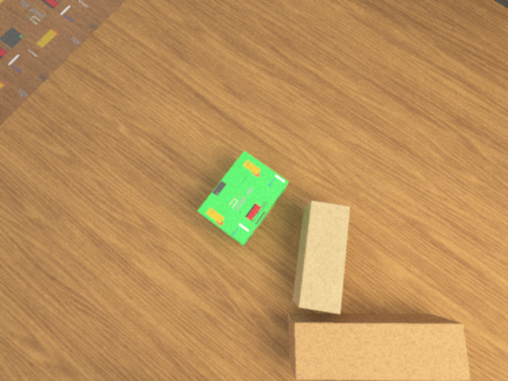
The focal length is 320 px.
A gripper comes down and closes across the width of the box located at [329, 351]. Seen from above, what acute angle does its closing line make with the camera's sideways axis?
90°

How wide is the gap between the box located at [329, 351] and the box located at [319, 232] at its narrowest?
0.009m

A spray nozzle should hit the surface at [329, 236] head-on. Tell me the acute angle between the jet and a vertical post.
0°

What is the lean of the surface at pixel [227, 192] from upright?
90°

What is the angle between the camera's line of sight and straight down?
13°

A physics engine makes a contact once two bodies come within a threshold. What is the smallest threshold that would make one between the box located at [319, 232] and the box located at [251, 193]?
0.037m

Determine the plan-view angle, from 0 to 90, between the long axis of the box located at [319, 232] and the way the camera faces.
9°

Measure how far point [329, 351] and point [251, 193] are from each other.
0.203m

